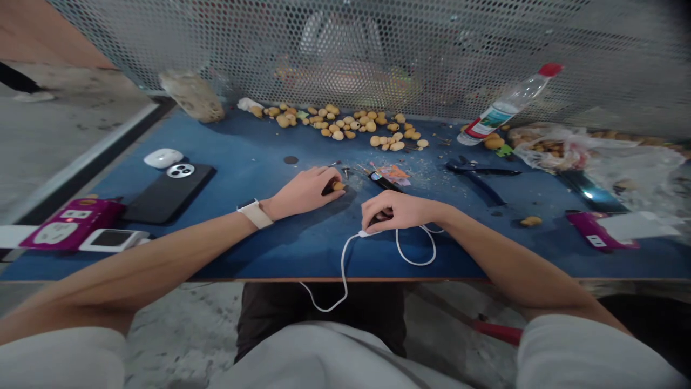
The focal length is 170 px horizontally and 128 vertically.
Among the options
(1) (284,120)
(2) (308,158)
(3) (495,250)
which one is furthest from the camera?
(1) (284,120)

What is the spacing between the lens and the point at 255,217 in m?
0.244

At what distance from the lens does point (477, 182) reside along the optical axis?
0.404 m

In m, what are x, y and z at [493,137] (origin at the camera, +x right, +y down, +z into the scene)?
(0.432, -0.223, 0.480)

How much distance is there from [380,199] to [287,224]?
174 millimetres

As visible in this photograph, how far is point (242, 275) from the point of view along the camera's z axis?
25.2 centimetres

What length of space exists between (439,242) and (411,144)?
1.124ft

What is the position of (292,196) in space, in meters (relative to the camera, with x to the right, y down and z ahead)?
(-0.084, -0.002, 0.282)

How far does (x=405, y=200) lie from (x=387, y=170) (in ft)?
0.515

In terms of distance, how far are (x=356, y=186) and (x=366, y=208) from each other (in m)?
0.093

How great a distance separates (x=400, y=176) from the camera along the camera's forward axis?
0.392 metres

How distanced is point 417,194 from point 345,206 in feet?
0.547

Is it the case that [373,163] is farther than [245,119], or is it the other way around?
[245,119]

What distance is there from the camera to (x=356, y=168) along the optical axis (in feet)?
1.274

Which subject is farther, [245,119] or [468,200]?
[245,119]

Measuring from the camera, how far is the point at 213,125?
43.6cm

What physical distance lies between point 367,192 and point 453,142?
14.24 inches

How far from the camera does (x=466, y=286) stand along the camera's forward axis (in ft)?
3.284

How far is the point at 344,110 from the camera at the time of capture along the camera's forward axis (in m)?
0.504

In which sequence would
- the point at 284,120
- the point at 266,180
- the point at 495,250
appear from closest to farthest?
the point at 495,250 < the point at 266,180 < the point at 284,120

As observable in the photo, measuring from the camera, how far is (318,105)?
1.619 ft

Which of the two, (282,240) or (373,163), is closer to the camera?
(282,240)

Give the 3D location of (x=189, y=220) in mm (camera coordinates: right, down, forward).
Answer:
(-262, 54, 288)
